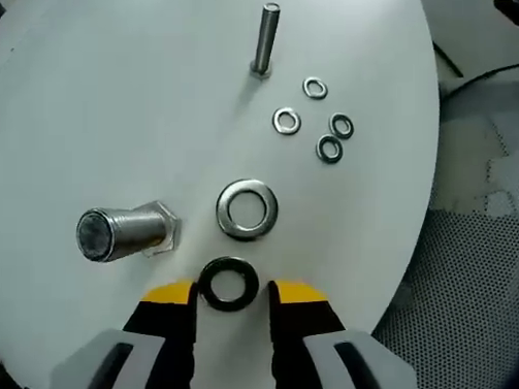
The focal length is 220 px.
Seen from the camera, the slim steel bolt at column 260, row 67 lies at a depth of 13.3 centimetres.
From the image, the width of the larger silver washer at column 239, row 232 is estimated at 3.7 centimetres.
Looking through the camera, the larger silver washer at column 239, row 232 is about 12.7 centimetres away.
